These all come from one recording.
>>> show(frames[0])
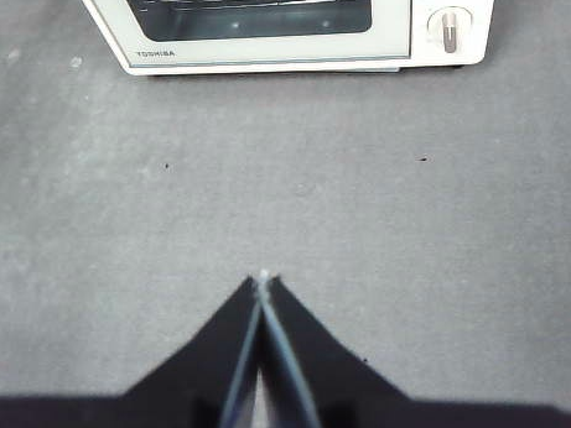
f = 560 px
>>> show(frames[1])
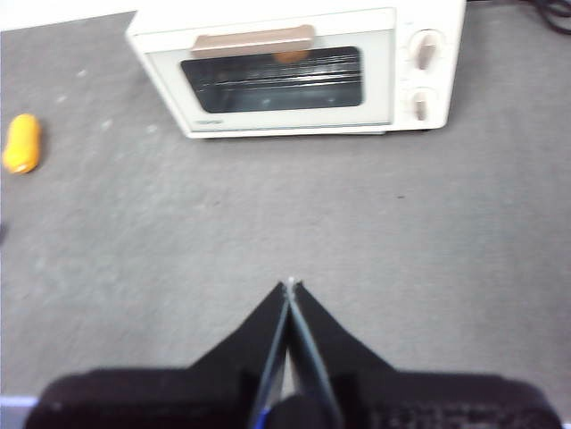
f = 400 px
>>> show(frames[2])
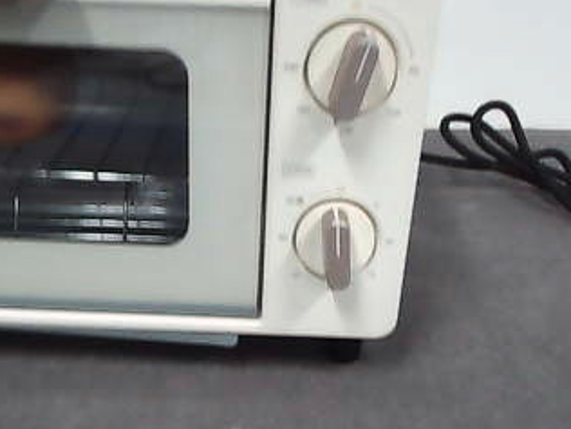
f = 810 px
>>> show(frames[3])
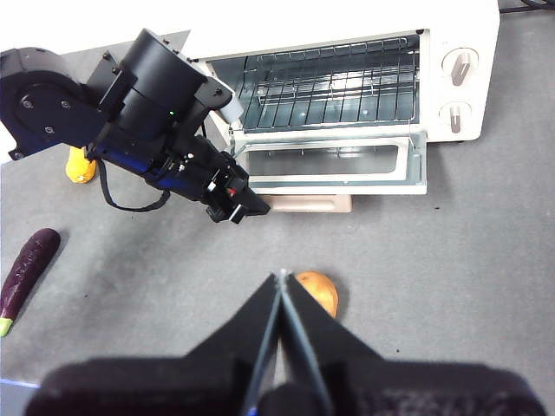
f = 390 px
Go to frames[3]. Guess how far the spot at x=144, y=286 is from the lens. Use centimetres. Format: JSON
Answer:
{"estimate_cm": 55.9}
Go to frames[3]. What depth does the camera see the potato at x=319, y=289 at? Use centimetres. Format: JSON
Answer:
{"estimate_cm": 43.3}
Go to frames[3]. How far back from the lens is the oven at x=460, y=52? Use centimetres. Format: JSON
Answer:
{"estimate_cm": 41.1}
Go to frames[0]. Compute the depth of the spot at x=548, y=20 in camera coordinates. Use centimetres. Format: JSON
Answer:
{"estimate_cm": 56.9}
